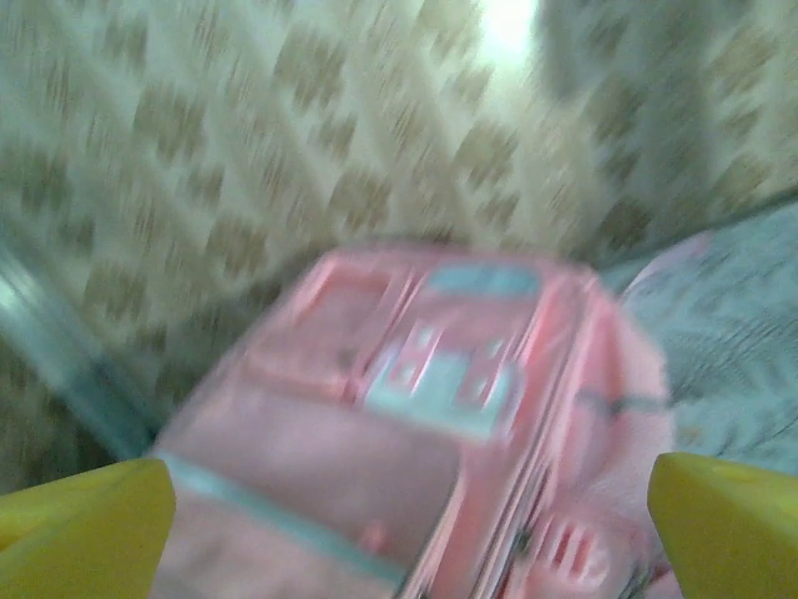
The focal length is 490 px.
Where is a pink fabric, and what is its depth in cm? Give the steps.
Pixel: (433, 404)
Endpoints: (172, 422), (670, 422)
Apparent size = 670 - 172 = 498 px
True size ≈ 36.5 cm
Depth = focal length × true size / apparent size = 490 × 36.5 / 498 = 35.9 cm
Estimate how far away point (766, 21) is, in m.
0.485
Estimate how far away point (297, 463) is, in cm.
32.5
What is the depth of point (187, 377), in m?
0.589
